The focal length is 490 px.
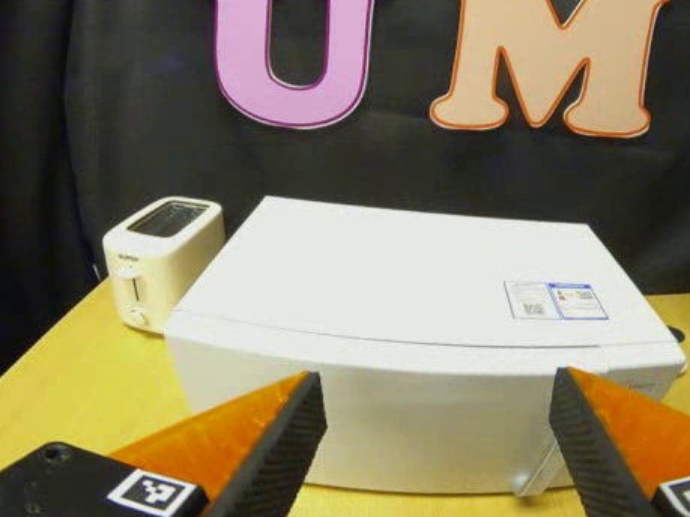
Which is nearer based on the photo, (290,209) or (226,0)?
(290,209)

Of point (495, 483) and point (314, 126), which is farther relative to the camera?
point (314, 126)

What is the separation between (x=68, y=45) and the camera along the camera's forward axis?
0.720 m

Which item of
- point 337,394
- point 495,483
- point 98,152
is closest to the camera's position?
point 337,394

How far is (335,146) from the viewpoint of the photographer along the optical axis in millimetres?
728

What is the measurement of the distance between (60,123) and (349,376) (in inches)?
31.65

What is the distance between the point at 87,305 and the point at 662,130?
977mm

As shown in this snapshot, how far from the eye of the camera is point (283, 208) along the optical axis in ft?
1.726

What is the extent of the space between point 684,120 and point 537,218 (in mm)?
304

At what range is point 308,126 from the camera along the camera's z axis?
723 millimetres

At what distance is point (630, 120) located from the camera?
1.959ft

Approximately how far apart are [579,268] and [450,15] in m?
0.440

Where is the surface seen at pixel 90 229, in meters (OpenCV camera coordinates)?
(-0.520, -0.041, 0.884)

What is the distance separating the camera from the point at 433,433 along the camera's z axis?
1.154 ft

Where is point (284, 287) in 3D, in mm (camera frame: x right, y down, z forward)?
(-49, 28, 387)

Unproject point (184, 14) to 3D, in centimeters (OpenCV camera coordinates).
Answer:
(-29.0, -43.9, 67.6)

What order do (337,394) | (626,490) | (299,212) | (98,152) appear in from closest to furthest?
(626,490), (337,394), (299,212), (98,152)

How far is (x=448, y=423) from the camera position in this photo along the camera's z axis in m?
0.342

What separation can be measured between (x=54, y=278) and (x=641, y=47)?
1.170m

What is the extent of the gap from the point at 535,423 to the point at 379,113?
536mm

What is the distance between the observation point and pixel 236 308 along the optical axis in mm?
360

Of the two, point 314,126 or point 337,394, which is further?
point 314,126

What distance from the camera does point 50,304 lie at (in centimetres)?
87.7
